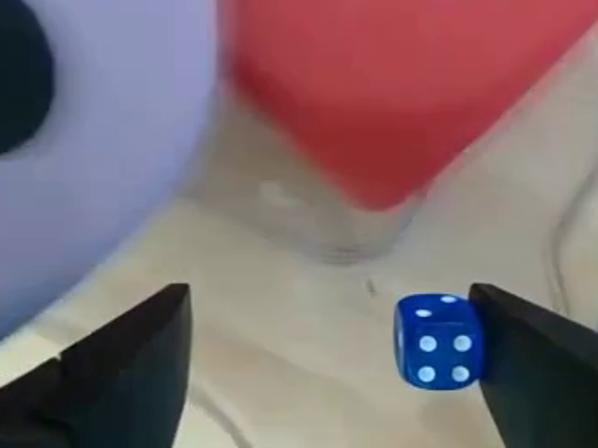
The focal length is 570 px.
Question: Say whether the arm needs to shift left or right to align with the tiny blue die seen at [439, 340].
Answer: Right.

